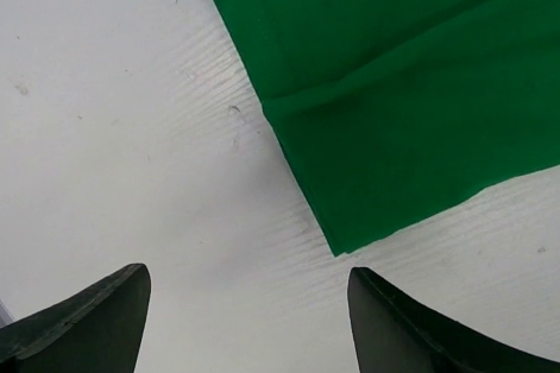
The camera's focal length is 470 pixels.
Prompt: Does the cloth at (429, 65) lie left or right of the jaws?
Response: Relative to the gripper, the cloth at (429, 65) is on the right.

